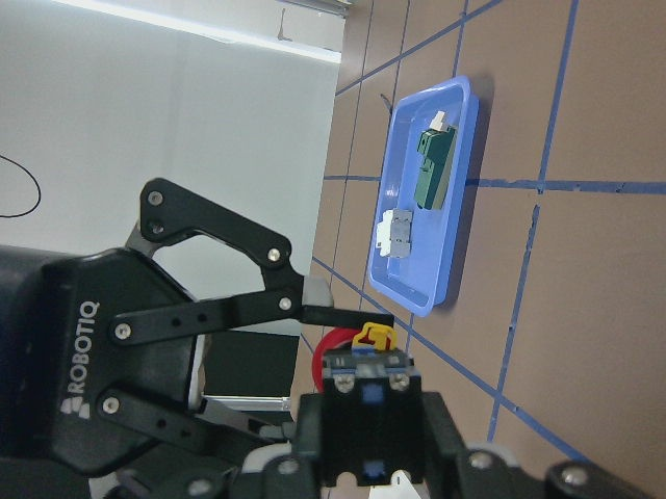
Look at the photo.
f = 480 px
**Question:** camera to point (267, 207) distance pls
Measure in meters.
**Answer:** Roughly 2.06 m.

**Question:** does the camera sit more than 0.6 m from point (367, 119)
**Answer:** Yes.

**Question:** Do you think point (27, 396) or point (108, 68) is closer to the camera?
**Answer:** Point (27, 396).

**Question:** Is point (239, 106) nearer the camera than point (361, 21) is?
**Answer:** No.

